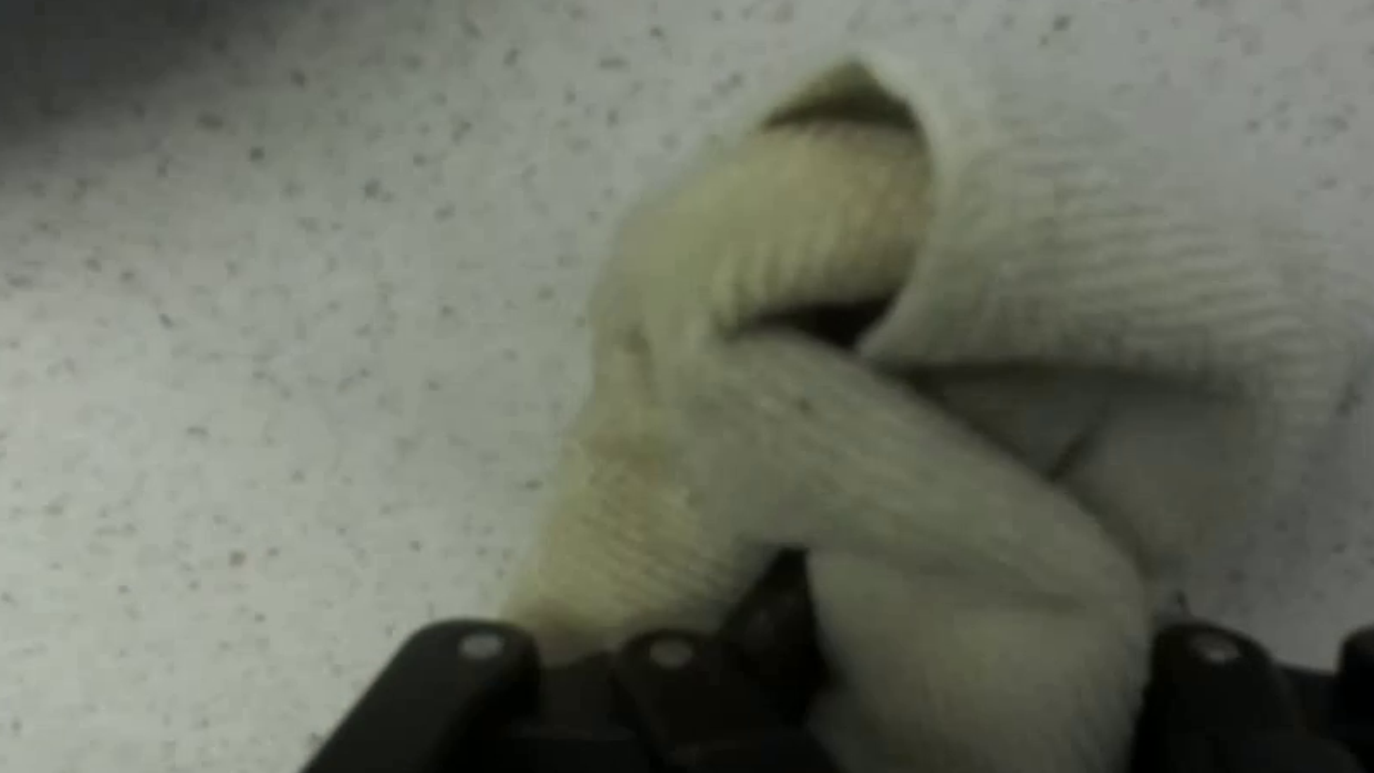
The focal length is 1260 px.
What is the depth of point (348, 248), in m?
0.159
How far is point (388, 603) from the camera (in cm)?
18.5
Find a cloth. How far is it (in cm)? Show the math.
Pixel: (1073, 395)
Opposite edges: (600, 285), (1177, 575)
Size in the image = √((1177 - 600)² + (575 - 285)²) = 646 px
True size ≈ 7.6 cm
Distance = focal length · true size / size in the image = 1260 · 7.6 / 646 = 14.8 cm
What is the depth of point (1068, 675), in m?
0.122
